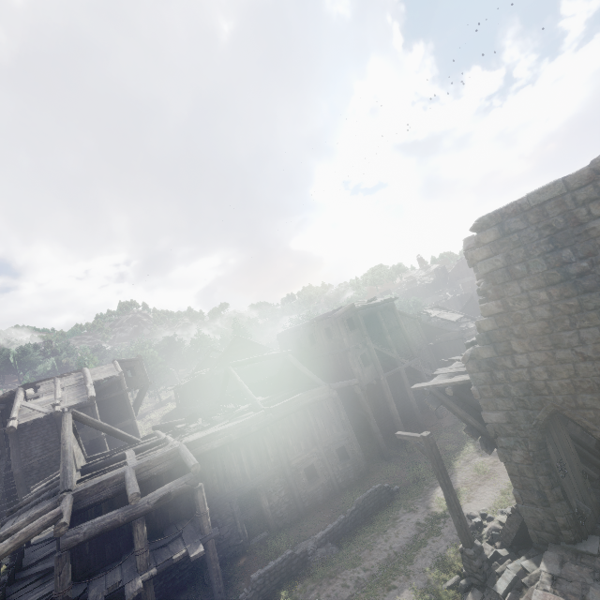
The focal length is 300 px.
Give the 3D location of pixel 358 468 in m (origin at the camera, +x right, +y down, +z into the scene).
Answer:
(3.66, 10.52, 18.75)

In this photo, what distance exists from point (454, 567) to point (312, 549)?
5.44 metres

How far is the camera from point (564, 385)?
810 centimetres

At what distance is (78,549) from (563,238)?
19522 mm

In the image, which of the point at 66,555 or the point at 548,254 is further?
the point at 66,555

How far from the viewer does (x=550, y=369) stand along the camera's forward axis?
8266 millimetres

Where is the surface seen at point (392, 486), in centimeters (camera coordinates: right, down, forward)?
(506, 1021, 1645)

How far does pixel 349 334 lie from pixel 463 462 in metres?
10.2

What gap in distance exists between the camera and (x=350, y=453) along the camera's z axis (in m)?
18.8

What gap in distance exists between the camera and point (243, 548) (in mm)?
14359

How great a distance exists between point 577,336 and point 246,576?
15.1 m

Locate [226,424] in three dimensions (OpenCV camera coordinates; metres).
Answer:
(-4.17, 7.03, 16.98)

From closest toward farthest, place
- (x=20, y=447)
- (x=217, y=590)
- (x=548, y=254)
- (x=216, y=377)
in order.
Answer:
(x=548, y=254) < (x=217, y=590) < (x=20, y=447) < (x=216, y=377)

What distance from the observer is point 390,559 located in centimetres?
1137

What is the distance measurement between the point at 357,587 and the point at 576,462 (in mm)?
8325

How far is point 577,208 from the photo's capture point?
7.34 metres

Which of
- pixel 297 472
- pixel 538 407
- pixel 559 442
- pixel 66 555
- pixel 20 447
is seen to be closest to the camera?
pixel 538 407

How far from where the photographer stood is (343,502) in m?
16.4

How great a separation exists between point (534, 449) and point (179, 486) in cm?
1258

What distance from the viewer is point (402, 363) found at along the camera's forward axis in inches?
965

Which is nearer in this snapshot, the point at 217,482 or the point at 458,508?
the point at 458,508

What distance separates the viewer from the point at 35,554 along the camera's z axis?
49.1 feet

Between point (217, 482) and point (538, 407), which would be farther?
point (217, 482)
